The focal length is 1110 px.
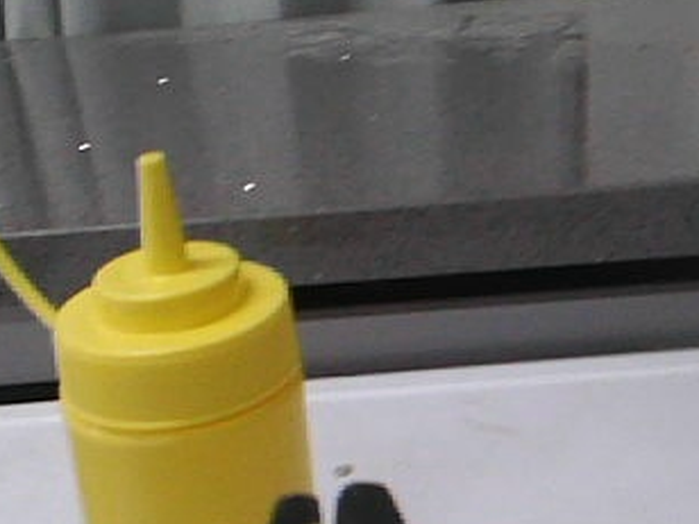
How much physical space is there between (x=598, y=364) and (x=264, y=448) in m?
0.337

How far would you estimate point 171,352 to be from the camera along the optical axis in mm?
267

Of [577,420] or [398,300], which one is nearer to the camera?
[577,420]

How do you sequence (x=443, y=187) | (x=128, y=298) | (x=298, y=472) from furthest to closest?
(x=443, y=187), (x=298, y=472), (x=128, y=298)

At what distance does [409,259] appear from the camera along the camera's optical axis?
0.582 m

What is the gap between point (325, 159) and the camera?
2.164 ft

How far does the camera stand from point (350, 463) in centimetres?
51.8

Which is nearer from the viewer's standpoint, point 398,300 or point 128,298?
point 128,298

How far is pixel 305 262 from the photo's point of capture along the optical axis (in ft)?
1.914

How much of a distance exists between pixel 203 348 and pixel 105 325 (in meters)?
0.031

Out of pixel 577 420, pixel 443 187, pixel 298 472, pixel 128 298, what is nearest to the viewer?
pixel 128 298

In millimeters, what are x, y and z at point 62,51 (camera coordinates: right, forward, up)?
(-267, 1039, 196)

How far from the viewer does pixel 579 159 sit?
61.7cm

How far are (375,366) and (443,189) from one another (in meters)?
0.105

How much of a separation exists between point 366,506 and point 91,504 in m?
0.213

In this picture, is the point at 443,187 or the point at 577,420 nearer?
the point at 577,420

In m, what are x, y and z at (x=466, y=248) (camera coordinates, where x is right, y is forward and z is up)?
(0.061, 0.579, 0.007)

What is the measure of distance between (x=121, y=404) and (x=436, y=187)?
0.346 meters

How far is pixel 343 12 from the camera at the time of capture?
47.04 inches

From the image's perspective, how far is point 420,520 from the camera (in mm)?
472

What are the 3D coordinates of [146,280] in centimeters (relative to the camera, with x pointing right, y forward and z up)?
(-5.1, 28.2, -0.5)

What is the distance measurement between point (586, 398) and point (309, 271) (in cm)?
15.5

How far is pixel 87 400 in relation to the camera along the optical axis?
281 millimetres
